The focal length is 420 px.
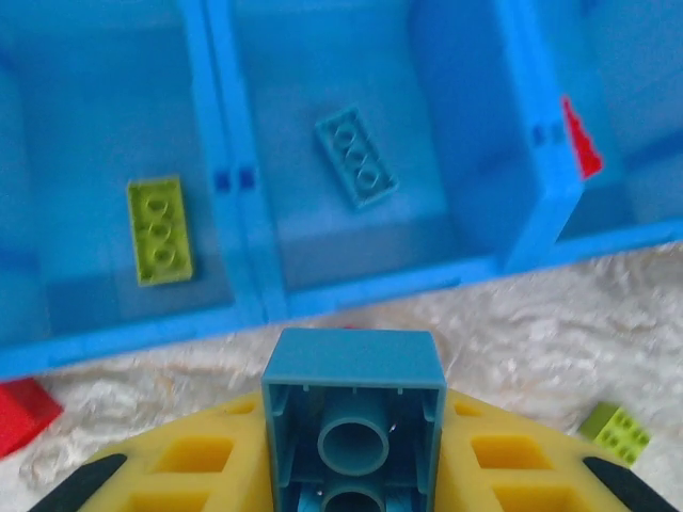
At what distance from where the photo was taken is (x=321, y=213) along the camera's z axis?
295 mm

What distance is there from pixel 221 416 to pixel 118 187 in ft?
0.83

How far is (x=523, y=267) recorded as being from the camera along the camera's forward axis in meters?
0.25

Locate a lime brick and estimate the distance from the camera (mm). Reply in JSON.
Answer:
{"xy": [160, 229], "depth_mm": 260}

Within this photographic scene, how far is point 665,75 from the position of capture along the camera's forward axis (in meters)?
0.28

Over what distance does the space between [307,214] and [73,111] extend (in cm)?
17.4

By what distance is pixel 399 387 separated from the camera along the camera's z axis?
7.1 centimetres

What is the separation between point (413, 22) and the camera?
307 millimetres

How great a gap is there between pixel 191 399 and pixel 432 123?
255mm

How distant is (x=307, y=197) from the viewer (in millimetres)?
295

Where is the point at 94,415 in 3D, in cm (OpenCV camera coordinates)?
(-16.0, 10.1, 26.3)

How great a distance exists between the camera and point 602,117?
33.2 centimetres

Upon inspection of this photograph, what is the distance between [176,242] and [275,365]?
0.21 meters

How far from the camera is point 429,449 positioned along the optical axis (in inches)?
2.87

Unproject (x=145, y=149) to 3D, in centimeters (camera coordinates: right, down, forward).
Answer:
(-13.7, -7.3, 28.5)

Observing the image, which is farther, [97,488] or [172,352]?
[172,352]

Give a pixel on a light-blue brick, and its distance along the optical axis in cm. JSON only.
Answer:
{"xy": [354, 373], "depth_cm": 7.2}

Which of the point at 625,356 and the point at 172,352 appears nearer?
the point at 172,352

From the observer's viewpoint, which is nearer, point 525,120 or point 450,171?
point 525,120
